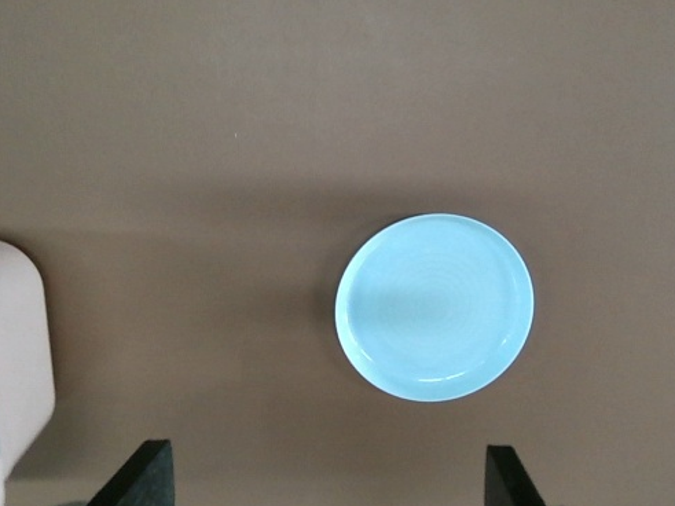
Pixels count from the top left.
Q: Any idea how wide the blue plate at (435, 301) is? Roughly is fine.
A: 18 centimeters
